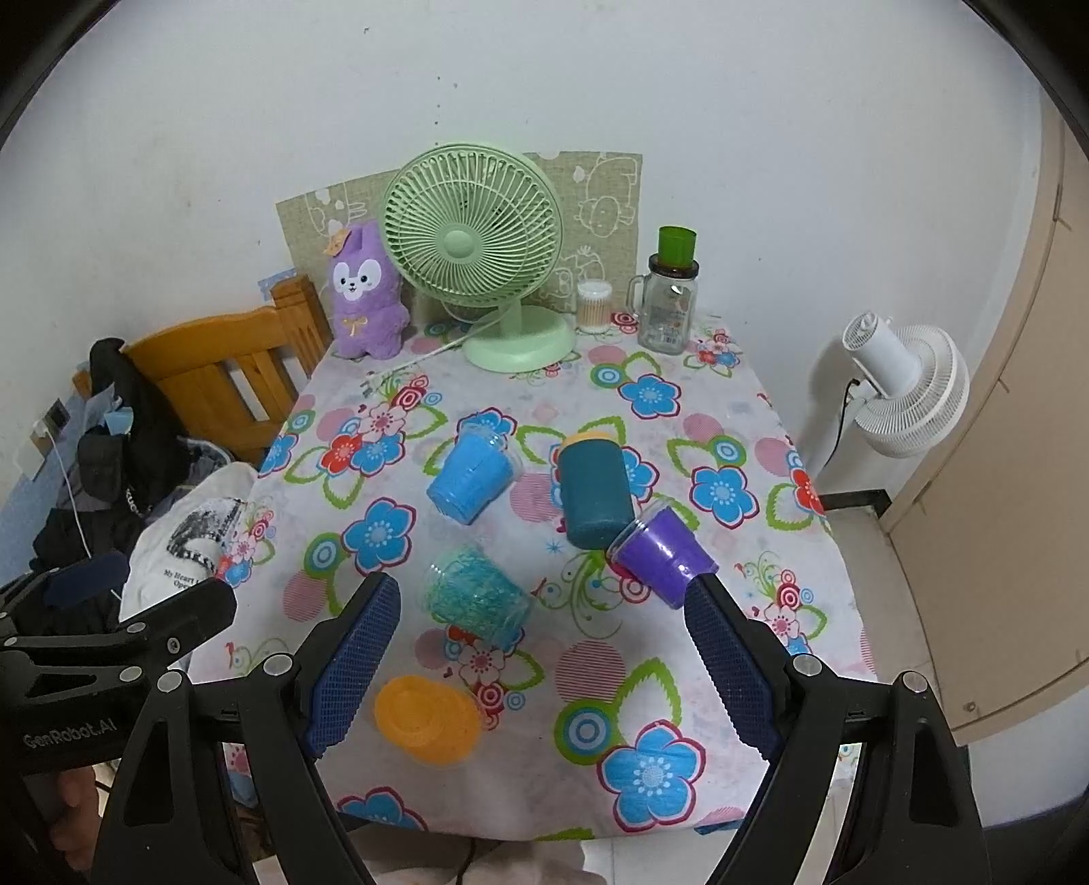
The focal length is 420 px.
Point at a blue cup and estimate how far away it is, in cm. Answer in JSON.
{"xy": [472, 477], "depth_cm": 39.1}
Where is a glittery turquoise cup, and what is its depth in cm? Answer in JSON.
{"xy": [477, 596], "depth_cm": 30.5}
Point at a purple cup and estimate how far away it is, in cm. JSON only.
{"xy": [664, 559], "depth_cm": 32.0}
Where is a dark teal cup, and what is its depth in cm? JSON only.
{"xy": [594, 494], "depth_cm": 37.1}
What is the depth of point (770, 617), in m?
0.33
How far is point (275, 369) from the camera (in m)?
0.71
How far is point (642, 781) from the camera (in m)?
0.25
